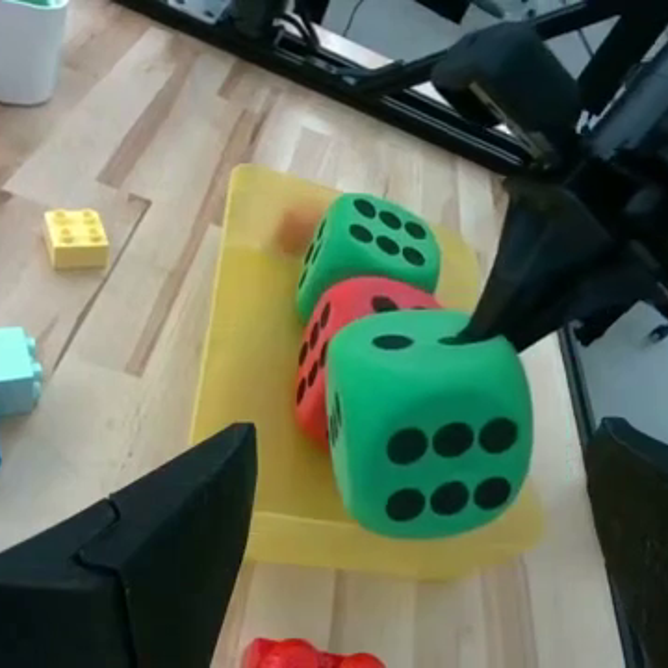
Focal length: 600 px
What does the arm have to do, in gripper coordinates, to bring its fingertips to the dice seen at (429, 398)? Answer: 15 mm right, 47 mm down and 118 mm forward.
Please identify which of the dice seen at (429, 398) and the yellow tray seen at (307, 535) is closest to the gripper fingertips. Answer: The dice.
